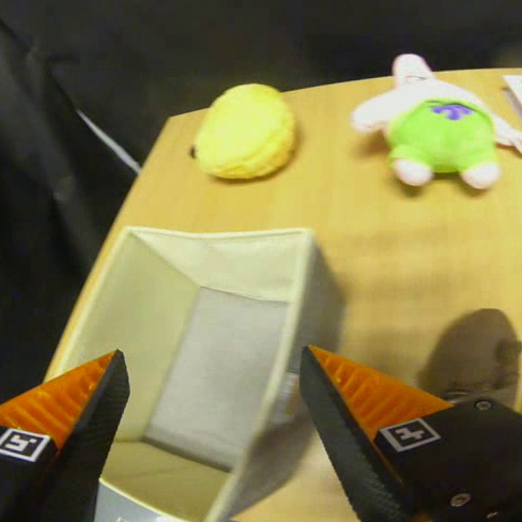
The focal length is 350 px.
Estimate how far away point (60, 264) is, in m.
0.853
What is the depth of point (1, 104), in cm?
71.5
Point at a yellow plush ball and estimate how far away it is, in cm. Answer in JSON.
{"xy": [246, 131], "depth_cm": 46.2}
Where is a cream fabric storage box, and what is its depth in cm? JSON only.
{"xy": [211, 347], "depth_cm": 37.4}
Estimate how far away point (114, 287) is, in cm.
29.8
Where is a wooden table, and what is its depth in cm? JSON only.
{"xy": [436, 260], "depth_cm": 31.7}
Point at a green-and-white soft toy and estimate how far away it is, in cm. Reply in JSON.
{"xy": [441, 132], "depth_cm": 30.2}
